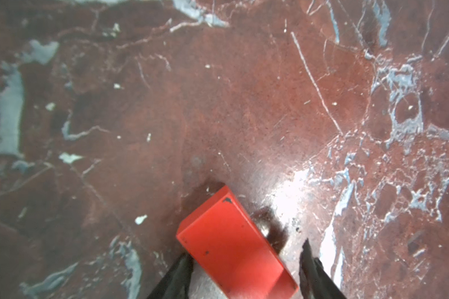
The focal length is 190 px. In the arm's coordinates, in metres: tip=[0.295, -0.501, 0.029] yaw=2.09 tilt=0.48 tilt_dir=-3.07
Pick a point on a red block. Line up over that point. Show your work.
Red block: at (232, 247)
Spot straight below the gripper: (245, 259)
Offset right in the picture ≈ -0.007 m
Offset up in the picture ≈ 0.010 m
Picture right, in the arm's axes = (cos(yaw), sin(yaw)) = (cos(2.09), sin(2.09)) = (-0.496, 0.868)
Picture up, in the arm's axes = (-sin(yaw), cos(yaw)) = (-0.868, -0.496)
Move = offset right · picture right + offset up · picture up = -0.007 · (-0.496, 0.868) + 0.010 · (-0.868, -0.496) = (-0.005, -0.011) m
Goal = tip + move = (0.295, -0.501) + (-0.005, -0.011) = (0.290, -0.512) m
Distance to move = √((-0.005)² + (-0.011)²) = 0.012 m
Already lined up (within 0.02 m)? 0.012 < 0.02, so yes
